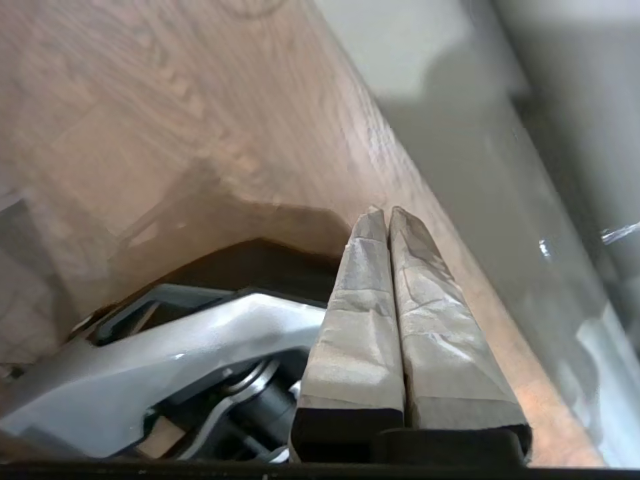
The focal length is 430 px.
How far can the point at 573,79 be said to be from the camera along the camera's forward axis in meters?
0.611

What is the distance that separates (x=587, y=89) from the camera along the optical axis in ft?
2.017

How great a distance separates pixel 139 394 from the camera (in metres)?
0.622

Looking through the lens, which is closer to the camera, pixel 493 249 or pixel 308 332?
pixel 308 332

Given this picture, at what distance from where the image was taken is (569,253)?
2.429 ft

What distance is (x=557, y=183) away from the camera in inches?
27.00

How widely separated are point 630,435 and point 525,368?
354 mm

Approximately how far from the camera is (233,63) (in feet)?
2.184

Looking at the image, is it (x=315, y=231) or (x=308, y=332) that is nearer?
(x=308, y=332)

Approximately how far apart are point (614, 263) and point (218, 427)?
736mm

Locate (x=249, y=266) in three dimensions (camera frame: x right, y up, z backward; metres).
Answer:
(-0.098, -0.038, -0.618)

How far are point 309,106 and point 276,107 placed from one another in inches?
2.04

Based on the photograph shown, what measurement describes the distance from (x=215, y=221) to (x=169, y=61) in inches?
10.52

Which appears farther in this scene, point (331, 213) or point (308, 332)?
point (331, 213)

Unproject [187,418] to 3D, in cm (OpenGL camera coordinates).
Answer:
(-20.7, -28.1, -68.5)

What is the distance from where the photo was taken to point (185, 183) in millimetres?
753

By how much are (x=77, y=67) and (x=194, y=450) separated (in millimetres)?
621

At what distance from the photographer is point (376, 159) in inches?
27.06

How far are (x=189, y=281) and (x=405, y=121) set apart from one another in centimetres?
39.4

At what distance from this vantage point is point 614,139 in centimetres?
64.2

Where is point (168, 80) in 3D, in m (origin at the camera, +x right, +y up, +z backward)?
(-0.236, 0.249, -0.692)
